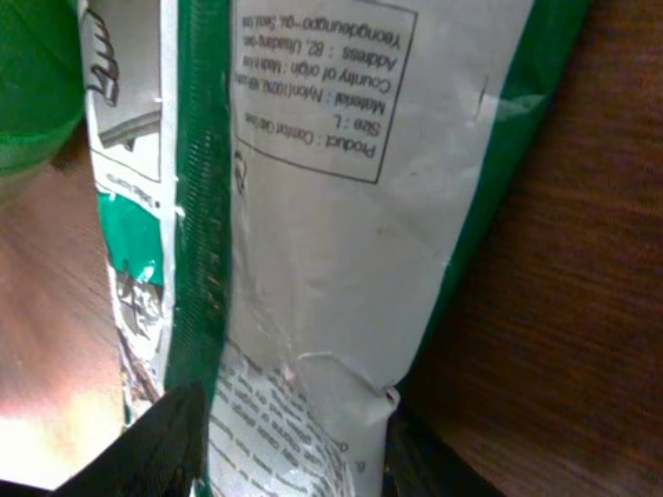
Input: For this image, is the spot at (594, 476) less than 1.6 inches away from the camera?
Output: nope
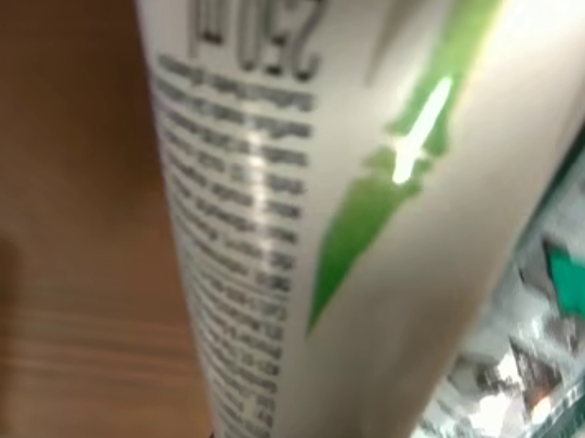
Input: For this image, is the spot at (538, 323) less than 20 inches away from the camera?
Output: yep
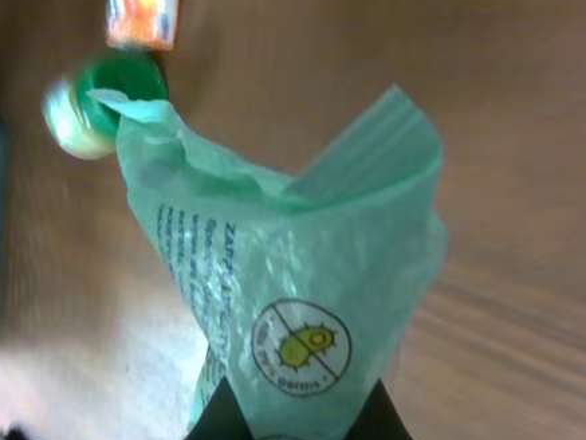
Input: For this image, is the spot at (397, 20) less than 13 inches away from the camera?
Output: yep
